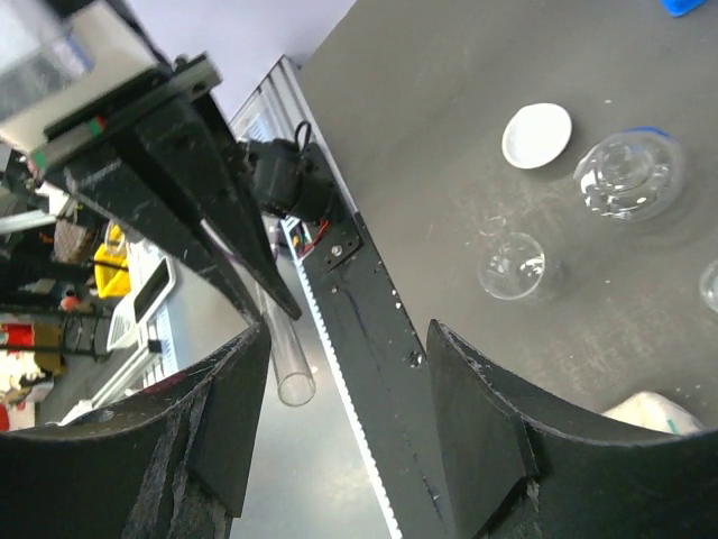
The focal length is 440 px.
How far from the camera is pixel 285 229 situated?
67.1 centimetres

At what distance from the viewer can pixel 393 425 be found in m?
0.49

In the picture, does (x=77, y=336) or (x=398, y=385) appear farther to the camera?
(x=77, y=336)

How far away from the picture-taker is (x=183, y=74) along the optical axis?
0.17m

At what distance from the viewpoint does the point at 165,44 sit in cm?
66.8

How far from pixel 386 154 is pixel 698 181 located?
0.33 meters

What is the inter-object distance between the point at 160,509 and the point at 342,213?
1.770ft

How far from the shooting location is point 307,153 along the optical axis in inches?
25.93

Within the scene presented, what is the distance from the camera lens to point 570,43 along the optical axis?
17.20 inches

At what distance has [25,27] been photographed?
11.2 centimetres

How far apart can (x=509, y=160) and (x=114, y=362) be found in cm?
282.3

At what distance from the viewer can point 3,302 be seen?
2792mm

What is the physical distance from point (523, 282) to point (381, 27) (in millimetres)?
421

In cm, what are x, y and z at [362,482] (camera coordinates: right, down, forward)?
(0.5, 24.1, 50.4)

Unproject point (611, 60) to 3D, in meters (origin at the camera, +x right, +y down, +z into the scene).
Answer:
(0.238, -0.201, 0.409)

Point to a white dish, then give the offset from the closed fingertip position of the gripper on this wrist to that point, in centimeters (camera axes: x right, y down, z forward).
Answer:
[536, 135], offset (17.7, -15.5, 27.7)

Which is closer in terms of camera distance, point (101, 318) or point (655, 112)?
point (655, 112)
